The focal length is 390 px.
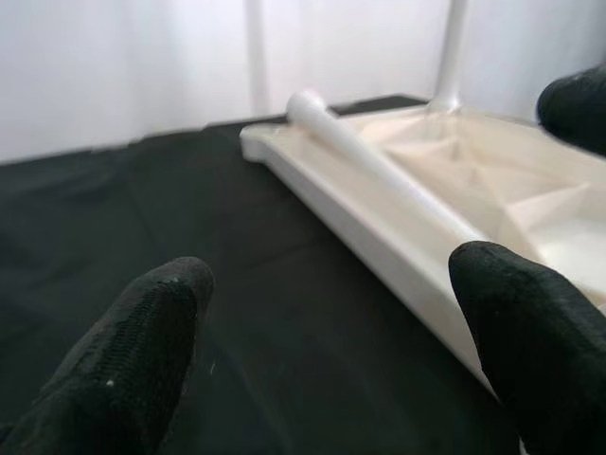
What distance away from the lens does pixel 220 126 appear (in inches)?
23.70

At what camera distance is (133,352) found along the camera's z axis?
6.3cm

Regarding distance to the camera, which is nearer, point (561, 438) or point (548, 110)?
point (561, 438)

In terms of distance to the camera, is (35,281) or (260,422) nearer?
(260,422)

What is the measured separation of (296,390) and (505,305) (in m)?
0.158

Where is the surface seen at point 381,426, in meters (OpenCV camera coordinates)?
(0.036, 0.097, 0.187)

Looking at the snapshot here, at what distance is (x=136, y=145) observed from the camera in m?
0.542

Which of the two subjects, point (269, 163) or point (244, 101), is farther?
point (244, 101)

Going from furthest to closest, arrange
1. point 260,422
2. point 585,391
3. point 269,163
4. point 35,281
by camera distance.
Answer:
point 269,163, point 35,281, point 260,422, point 585,391

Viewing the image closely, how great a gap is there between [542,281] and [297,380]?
0.167 meters

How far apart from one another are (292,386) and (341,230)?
130 millimetres

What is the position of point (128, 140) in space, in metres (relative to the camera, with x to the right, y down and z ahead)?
(-0.272, -0.132, 0.579)

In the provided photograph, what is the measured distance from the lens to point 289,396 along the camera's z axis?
20.4 centimetres

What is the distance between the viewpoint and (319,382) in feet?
0.691

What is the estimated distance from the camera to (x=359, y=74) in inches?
30.20

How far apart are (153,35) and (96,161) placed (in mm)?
206

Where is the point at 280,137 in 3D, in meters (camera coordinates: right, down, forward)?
(-0.030, -0.102, 0.436)

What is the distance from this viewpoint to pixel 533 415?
6.7 cm

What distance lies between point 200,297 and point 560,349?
2.82 inches

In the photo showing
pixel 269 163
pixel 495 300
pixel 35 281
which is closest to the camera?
pixel 495 300

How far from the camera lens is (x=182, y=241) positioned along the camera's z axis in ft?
1.097

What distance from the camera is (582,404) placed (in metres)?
0.056

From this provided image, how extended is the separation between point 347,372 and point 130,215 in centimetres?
27.1
